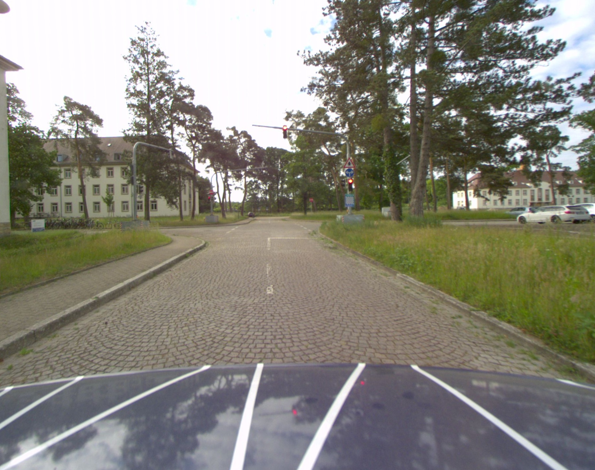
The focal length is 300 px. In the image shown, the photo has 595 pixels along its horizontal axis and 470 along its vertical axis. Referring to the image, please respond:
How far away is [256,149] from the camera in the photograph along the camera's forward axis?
58748 millimetres

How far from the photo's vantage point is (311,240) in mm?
16468

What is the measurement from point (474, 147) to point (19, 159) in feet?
130

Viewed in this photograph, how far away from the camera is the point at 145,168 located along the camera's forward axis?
3105cm

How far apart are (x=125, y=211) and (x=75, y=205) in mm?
10452

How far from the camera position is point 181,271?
28.3ft

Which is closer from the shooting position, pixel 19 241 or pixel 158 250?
pixel 158 250

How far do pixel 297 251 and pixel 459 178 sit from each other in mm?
81406

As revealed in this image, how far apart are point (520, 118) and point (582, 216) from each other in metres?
10.5

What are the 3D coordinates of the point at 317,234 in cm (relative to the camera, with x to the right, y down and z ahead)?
(119, -6, 1990)

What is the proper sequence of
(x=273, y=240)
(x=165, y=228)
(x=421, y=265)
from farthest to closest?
(x=165, y=228) → (x=273, y=240) → (x=421, y=265)

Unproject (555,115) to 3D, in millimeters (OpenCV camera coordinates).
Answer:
(13606, -6457, 17432)

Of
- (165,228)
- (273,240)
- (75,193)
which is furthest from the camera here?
(75,193)

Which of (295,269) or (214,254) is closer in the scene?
(295,269)

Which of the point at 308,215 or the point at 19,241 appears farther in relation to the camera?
the point at 308,215

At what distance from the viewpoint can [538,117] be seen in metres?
17.7

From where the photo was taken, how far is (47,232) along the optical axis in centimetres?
2101

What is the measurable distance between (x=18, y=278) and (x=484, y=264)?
9.59 m

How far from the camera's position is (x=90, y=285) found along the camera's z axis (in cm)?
632

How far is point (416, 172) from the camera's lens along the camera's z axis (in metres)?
20.5

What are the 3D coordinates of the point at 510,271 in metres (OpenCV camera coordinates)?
(3.19, 0.53, 5.06)

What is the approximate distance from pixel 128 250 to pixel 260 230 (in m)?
14.9

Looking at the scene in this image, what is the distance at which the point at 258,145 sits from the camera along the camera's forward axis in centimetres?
5997
